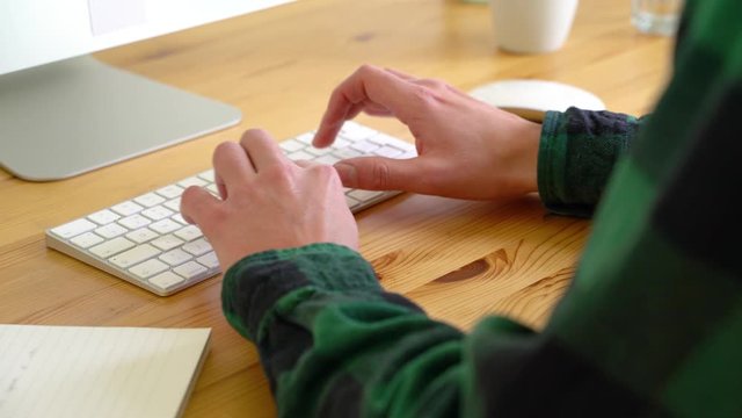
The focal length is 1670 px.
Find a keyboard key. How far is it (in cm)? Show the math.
Pixel: (135, 256)
Edges: (111, 262), (159, 250)
Apparent size = √((159 − 111)² + (262 − 250)²) = 49 px
Real size ≈ 3.3 cm
Distance from the camera = focal length × real size / apparent size = 1670 × 3.3 / 49 = 112.5 cm
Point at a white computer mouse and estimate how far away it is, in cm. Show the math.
Pixel: (536, 96)
Edges: (470, 93), (604, 103)
Apparent size = √((604 − 470)² + (103 − 93)²) = 134 px
Real size ≈ 10.8 cm
Distance from the camera = focal length × real size / apparent size = 1670 × 10.8 / 134 = 134.6 cm
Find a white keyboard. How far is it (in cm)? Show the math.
Pixel: (179, 243)
Edges: (57, 250), (405, 142)
Apparent size = √((405 − 57)² + (250 − 142)²) = 364 px
Real size ≈ 24.9 cm
Distance from the camera = focal length × real size / apparent size = 1670 × 24.9 / 364 = 114.2 cm
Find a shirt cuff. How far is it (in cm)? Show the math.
Pixel: (290, 281)
Edges: (222, 300), (366, 261)
Apparent size = √((366 − 222)² + (300 − 261)²) = 149 px
Real size ≈ 8.8 cm
Distance from the camera = focal length × real size / apparent size = 1670 × 8.8 / 149 = 98.6 cm
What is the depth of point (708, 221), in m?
0.743
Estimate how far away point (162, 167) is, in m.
1.263
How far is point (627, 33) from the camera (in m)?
1.581
